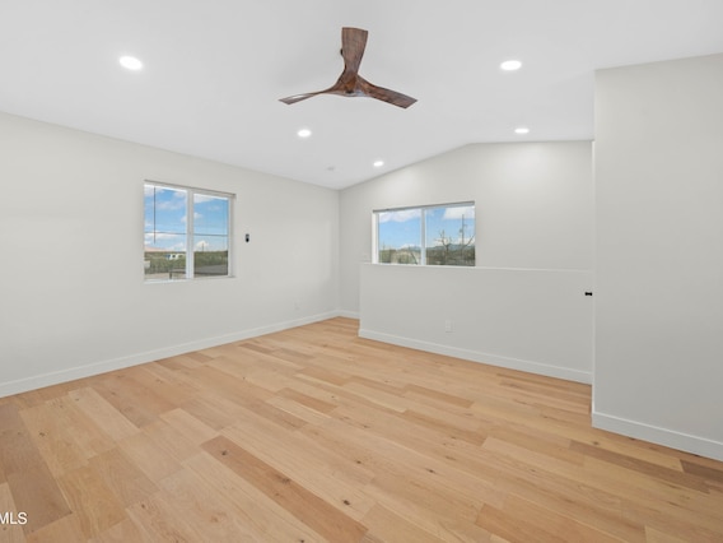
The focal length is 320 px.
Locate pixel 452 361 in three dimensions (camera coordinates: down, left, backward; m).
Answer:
(1.01, -1.01, -3.72)

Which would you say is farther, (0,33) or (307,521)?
(0,33)

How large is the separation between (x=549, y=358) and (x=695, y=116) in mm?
2182

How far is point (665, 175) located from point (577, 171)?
2.17m

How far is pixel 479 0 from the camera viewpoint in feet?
6.12

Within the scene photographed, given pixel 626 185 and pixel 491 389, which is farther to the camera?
pixel 491 389

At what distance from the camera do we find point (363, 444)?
2.06 meters

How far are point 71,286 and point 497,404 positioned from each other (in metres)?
3.95

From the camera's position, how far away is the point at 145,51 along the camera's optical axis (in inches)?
81.5

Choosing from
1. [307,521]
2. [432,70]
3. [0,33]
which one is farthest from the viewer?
[432,70]

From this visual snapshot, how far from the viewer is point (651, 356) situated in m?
2.27

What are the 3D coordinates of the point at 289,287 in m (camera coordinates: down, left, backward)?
(0.26, 1.20, -5.24)

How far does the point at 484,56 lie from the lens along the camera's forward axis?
240cm

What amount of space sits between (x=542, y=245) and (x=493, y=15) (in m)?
3.13

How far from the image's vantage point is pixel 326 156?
14.7ft

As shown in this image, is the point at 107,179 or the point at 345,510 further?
the point at 107,179

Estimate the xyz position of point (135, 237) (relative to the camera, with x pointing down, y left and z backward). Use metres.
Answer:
(-0.36, 2.45, -3.35)

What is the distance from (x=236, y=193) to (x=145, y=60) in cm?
225

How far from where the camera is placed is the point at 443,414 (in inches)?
97.7

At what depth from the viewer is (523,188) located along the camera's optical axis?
4478 millimetres

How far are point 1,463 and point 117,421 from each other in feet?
1.89

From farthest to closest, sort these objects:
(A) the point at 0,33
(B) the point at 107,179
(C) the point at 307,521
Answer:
(B) the point at 107,179 → (A) the point at 0,33 → (C) the point at 307,521

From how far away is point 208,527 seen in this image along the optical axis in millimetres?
1389
